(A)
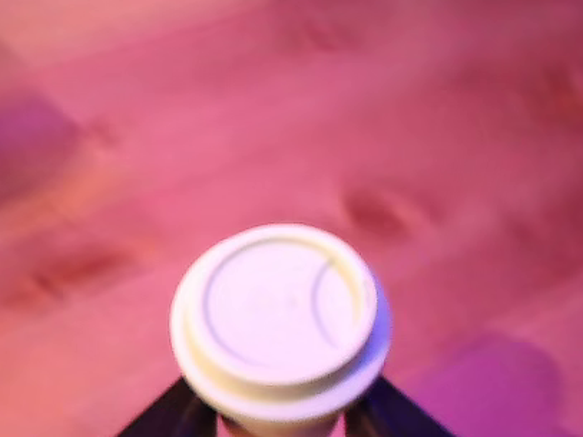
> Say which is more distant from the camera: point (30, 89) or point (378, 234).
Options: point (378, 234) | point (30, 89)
point (30, 89)
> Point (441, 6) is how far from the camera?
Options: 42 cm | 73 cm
42 cm
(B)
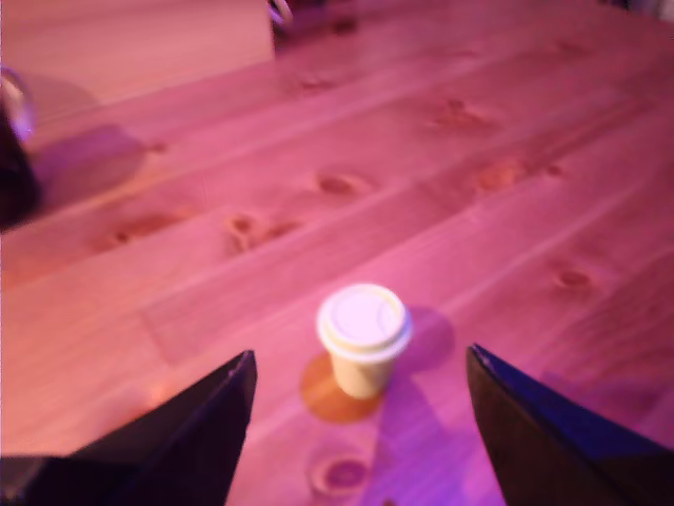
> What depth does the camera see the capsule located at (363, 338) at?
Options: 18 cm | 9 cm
18 cm
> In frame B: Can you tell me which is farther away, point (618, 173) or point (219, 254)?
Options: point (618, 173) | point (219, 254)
point (618, 173)
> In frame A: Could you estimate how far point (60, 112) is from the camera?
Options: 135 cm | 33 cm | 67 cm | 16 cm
33 cm
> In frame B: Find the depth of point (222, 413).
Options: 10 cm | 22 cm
10 cm
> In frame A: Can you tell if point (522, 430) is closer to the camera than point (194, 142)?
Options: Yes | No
Yes
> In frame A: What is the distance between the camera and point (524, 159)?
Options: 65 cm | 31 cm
31 cm
